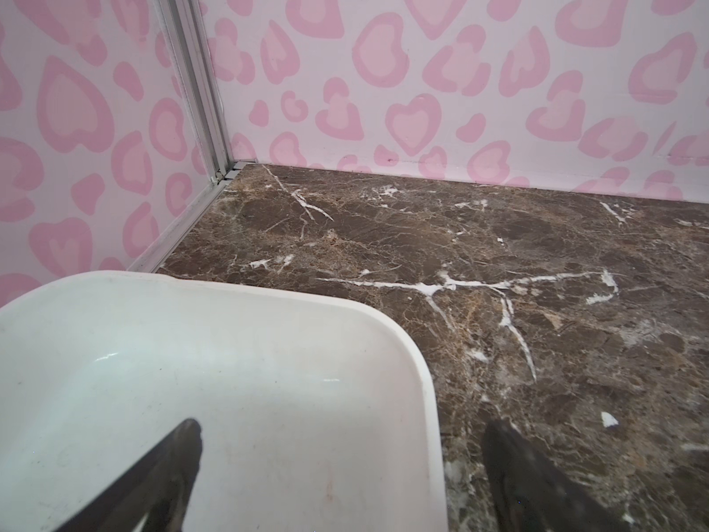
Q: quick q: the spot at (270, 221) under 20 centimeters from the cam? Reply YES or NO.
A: NO
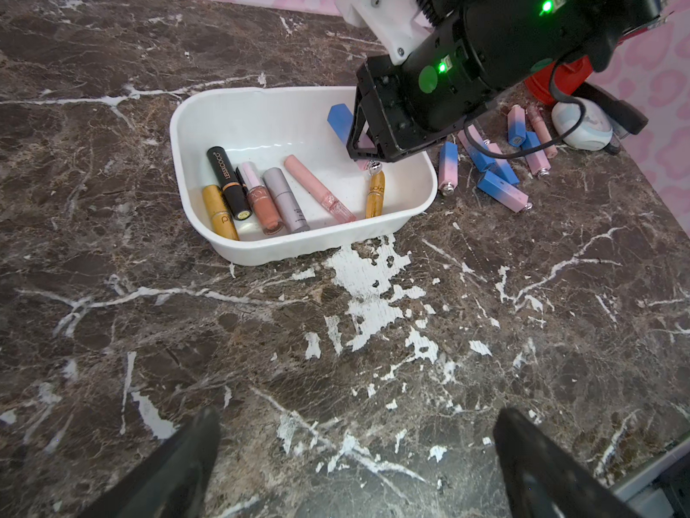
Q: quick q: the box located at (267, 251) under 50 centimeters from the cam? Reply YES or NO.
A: YES
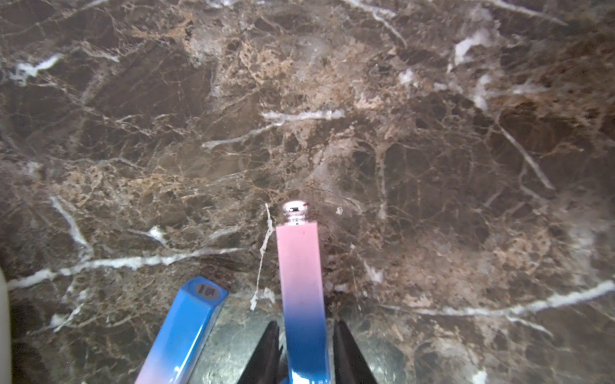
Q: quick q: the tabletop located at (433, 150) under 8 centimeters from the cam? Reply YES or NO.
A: NO
